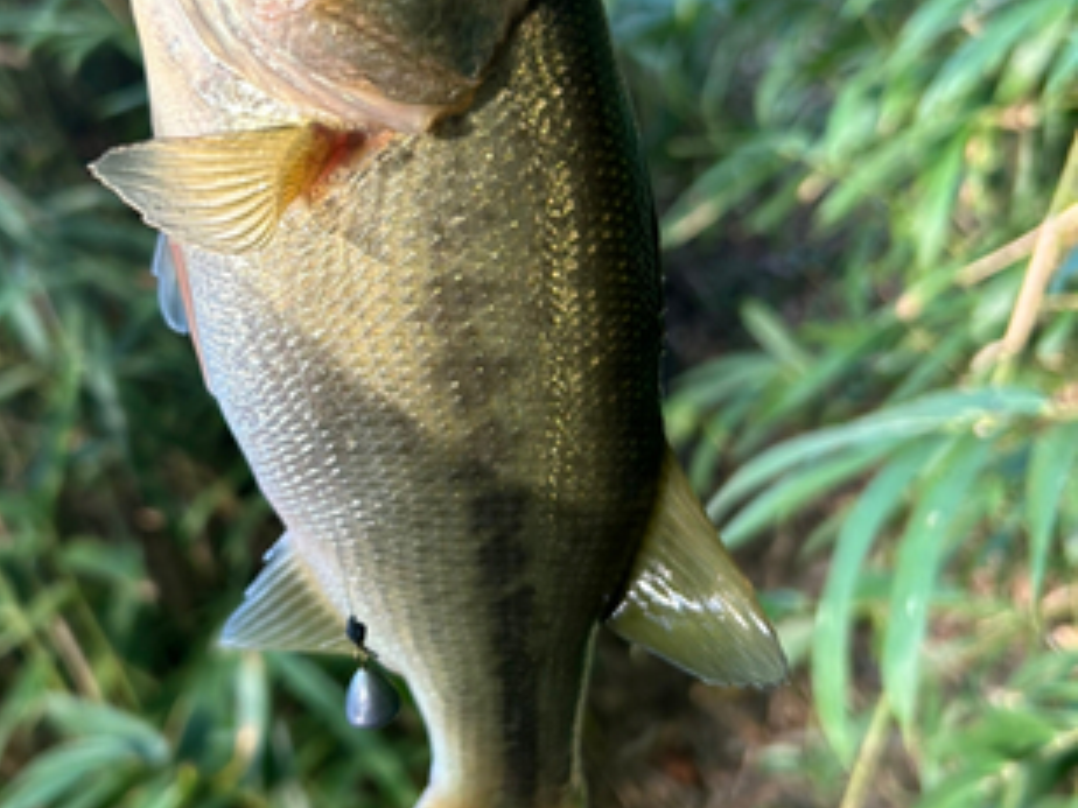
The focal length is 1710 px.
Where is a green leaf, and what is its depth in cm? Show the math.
Location: (848, 592)
Opposite edges: (838, 757), (911, 445)
Size in the image = sqrt((911 - 838)^2 + (757 - 445)^2) = 320 px
True size ≈ 8.3 cm
Distance from the camera = focal length * true size / size in the image = 1710 * 8.3 / 320 = 44.4 cm
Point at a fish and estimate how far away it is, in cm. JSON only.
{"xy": [397, 180], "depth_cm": 35.2}
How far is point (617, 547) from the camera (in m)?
0.372
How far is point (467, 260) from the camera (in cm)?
34.9
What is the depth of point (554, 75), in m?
0.348
